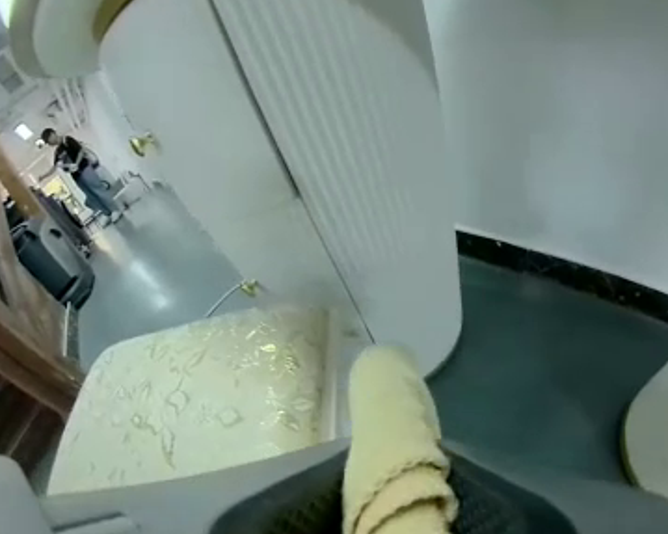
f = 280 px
How far apart are the seat @ column 203, row 382 and the spot at pixel column 196, row 402 in real space, point to point?

1.8 cm.

closest to cam between the spot at pixel column 170, row 302 and the seat @ column 203, row 382?

The seat @ column 203, row 382.

Can you estimate how far the spot at pixel column 445, row 343 is from the cloth @ column 397, row 477?

52.4 cm.

what is distance of the spot at pixel column 540, row 82 to the camera

37.8 cm.

Depth estimate for the cloth @ column 397, row 477, please.

7.0 cm.

The spot at pixel column 462, row 488 vs the spot at pixel column 510, row 397: is the first one nearer the camera?

Yes.

